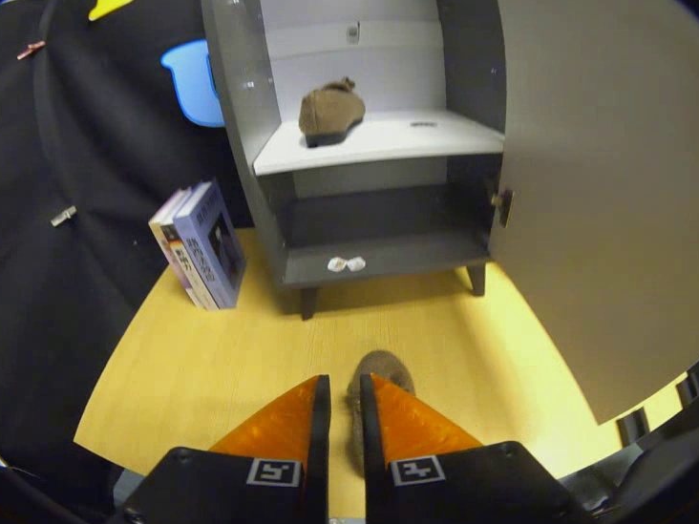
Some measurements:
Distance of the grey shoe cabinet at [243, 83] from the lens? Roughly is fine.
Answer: About 32 cm.
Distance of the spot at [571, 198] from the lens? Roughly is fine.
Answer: About 25 cm.
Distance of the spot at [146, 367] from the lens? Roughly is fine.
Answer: About 47 cm.
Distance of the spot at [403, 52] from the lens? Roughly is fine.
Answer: About 46 cm.
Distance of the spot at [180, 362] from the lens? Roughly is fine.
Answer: About 49 cm.
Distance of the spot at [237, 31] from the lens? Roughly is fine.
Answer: About 28 cm.
